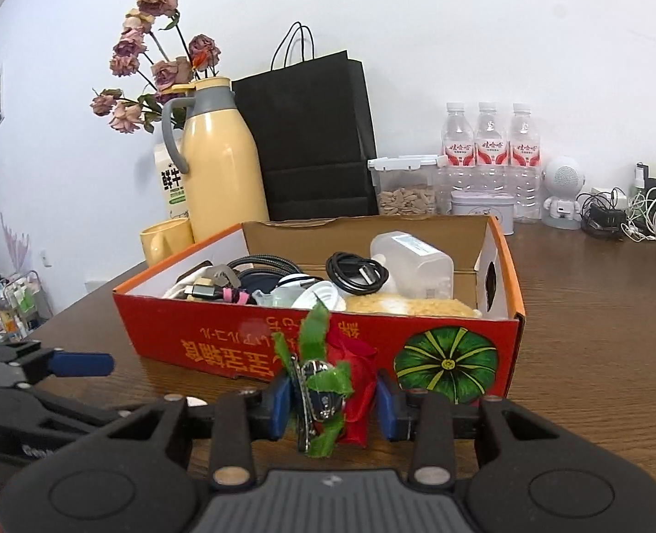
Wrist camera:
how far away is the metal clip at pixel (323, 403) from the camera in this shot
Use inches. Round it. 5 inches.
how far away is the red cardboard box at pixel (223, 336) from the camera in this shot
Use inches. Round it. 9 inches.
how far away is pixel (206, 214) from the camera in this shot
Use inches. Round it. 21 inches.
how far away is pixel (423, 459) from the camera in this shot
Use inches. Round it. 2 inches.
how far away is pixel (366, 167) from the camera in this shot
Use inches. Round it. 22 inches.
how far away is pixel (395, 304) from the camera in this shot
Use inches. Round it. 8 inches.
